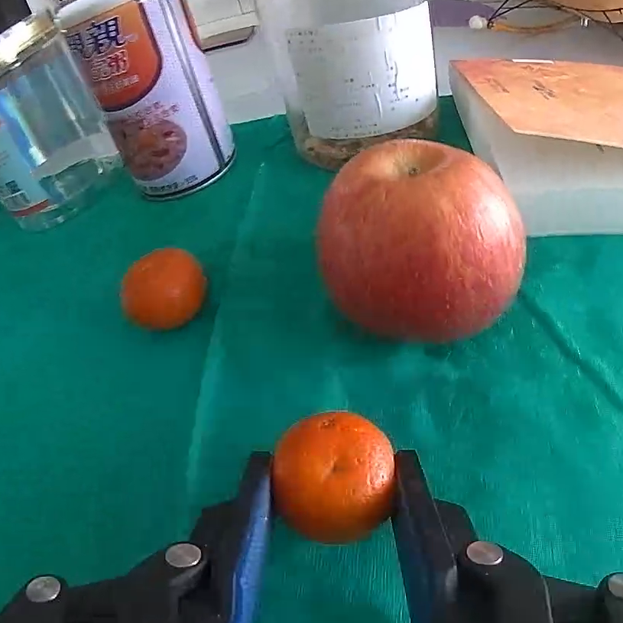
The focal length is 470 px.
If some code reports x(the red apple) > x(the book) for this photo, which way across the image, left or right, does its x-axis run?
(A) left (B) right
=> A
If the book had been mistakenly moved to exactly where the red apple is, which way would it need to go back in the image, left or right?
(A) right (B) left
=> A
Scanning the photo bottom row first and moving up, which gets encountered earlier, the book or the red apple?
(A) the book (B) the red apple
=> B
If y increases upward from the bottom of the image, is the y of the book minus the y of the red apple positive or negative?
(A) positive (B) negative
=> A
